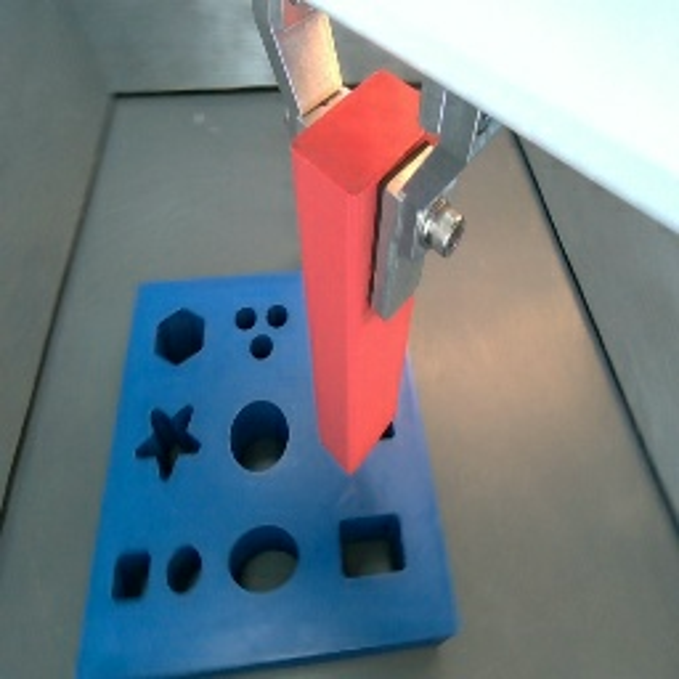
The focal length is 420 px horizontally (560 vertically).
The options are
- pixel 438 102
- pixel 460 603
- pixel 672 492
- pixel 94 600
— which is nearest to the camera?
pixel 438 102

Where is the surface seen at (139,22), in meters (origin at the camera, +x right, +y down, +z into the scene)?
(-0.252, -0.315, 0.539)

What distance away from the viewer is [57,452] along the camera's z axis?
345 mm

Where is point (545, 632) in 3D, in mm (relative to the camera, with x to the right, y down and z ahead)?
(155, 158, 298)

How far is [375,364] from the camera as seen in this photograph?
7.48 inches

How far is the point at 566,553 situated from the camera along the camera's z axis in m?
0.32

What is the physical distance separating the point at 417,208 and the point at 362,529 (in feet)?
0.73

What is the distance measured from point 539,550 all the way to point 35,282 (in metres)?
0.48

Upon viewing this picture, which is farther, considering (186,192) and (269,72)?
(269,72)

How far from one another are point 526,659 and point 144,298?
1.189ft

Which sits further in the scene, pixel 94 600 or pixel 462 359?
pixel 462 359

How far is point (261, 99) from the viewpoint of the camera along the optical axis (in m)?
0.57

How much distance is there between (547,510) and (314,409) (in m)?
0.20

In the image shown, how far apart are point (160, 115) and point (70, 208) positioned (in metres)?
0.16

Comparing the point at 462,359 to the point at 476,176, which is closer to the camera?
the point at 462,359

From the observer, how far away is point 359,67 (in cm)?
57.9

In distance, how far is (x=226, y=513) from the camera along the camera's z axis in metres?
0.28

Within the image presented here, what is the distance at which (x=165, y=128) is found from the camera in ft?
1.77

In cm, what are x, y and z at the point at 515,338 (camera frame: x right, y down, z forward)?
(18.3, -0.3, 41.0)

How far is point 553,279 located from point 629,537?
203mm

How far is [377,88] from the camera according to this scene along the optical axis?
5.59 inches

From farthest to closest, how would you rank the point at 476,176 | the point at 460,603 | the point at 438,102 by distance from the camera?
the point at 476,176 > the point at 460,603 > the point at 438,102

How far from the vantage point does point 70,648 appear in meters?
0.28
